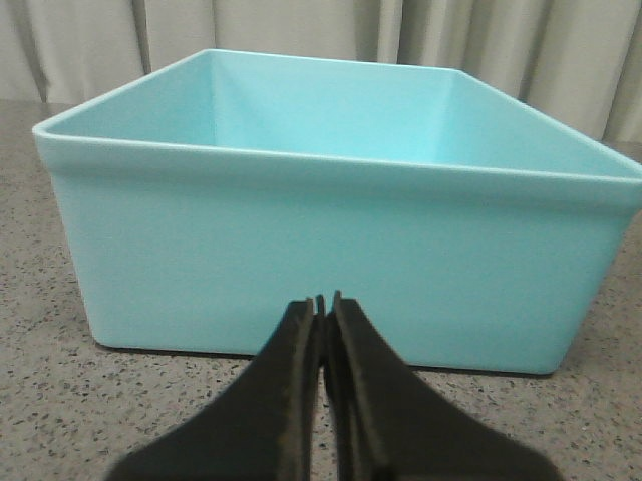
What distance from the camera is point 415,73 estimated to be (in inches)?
18.06

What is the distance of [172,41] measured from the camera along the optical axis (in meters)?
0.610

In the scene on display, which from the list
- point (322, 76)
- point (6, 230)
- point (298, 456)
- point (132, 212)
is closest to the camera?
point (298, 456)

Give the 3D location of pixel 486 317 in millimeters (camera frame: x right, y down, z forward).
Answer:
(70, 42, 211)

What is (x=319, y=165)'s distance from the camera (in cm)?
17.8

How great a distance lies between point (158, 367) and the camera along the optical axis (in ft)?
0.716

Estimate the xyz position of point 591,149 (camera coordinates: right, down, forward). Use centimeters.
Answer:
(12.7, -3.2, 23.4)

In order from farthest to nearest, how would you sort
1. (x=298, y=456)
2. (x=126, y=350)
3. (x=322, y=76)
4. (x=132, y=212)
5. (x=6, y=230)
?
(x=322, y=76), (x=6, y=230), (x=126, y=350), (x=132, y=212), (x=298, y=456)

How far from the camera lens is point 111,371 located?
214 millimetres

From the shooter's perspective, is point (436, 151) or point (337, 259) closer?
point (337, 259)

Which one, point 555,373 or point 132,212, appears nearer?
point 132,212

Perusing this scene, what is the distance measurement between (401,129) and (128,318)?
0.339 metres

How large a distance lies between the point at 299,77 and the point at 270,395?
41.9 cm

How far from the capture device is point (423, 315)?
0.211m

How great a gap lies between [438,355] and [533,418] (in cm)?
4.5

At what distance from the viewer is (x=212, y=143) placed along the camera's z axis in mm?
458

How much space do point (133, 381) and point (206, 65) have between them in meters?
0.301

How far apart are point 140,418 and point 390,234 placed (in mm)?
121

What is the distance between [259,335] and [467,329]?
9.1 centimetres

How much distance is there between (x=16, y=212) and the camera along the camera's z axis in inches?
13.70

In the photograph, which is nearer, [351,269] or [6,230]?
[351,269]

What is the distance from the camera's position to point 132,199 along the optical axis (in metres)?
0.186

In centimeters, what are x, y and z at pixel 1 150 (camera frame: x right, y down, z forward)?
(-29.9, -6.3, 46.4)
